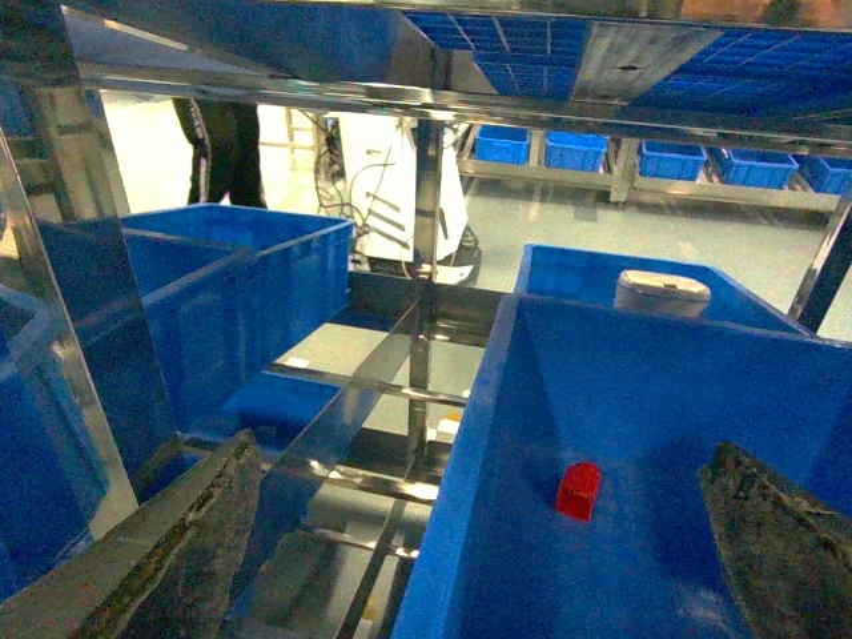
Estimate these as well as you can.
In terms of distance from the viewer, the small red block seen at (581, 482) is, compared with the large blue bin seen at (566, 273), closer.
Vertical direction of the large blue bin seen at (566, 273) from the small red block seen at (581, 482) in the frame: up
